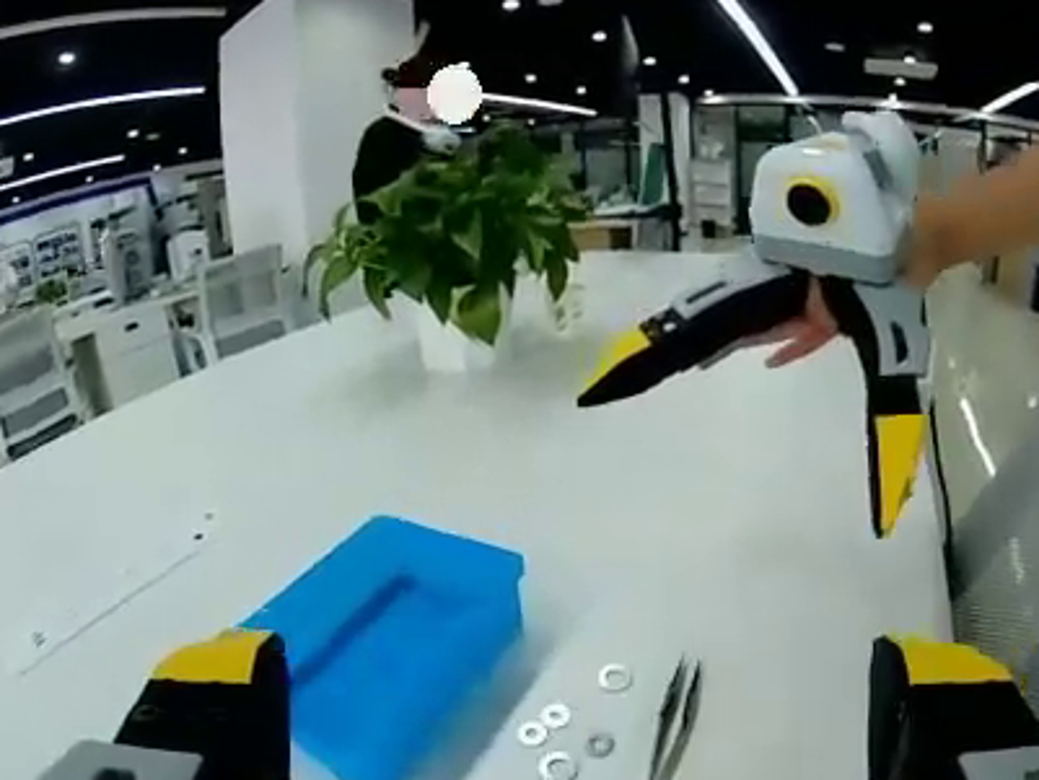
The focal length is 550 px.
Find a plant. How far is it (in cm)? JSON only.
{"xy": [446, 237], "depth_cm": 63.9}
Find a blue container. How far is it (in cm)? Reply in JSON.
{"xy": [400, 620], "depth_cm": 32.9}
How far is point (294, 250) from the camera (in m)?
2.921
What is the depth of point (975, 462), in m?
1.901
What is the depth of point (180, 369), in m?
2.183
